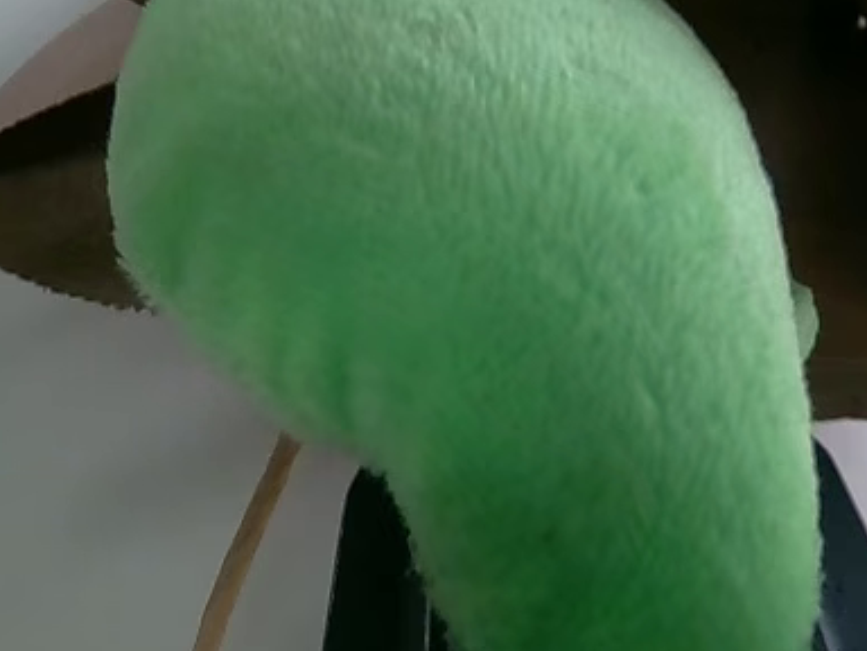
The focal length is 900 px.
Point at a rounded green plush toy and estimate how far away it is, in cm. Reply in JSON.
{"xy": [436, 179], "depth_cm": 5.8}
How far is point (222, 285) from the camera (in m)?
0.066
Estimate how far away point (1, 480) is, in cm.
15.6
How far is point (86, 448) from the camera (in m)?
0.161
